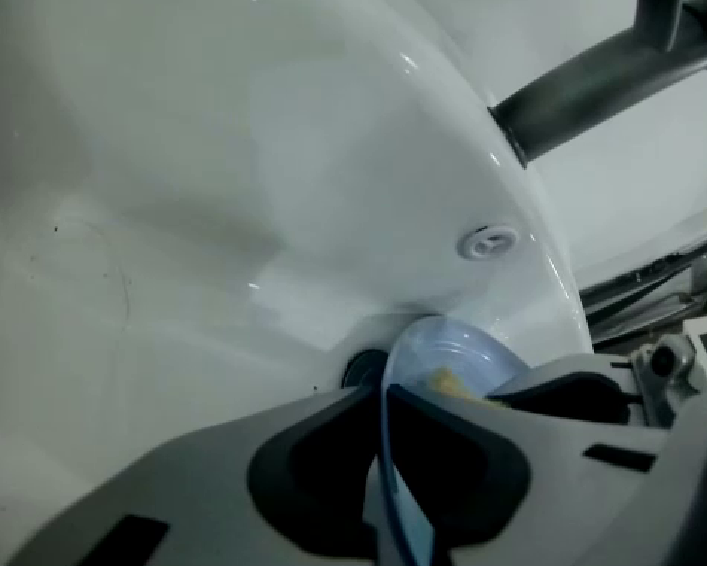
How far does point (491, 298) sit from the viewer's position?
0.17 m

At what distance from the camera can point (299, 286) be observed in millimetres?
117

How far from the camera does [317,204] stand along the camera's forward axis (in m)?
0.08

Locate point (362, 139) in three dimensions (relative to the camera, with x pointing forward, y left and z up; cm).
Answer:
(6.2, -0.2, 4.4)

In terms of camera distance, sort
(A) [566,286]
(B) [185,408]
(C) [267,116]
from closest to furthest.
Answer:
(C) [267,116], (B) [185,408], (A) [566,286]

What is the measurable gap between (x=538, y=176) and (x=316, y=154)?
0.848 feet

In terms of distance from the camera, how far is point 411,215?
0.09 m

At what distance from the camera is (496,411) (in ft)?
0.22

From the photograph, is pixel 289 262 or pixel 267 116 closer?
pixel 267 116

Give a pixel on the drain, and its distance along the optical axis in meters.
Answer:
(357, 370), 0.136 meters

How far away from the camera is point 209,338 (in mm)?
90

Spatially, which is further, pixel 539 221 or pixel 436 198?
pixel 539 221

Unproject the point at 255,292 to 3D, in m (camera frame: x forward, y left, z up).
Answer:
(0.105, 0.048, -0.005)

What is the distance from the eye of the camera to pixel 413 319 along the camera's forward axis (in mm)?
168

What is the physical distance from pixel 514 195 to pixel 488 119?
0.04 m

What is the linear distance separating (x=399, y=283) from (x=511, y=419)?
0.09 metres

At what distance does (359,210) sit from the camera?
0.09 m
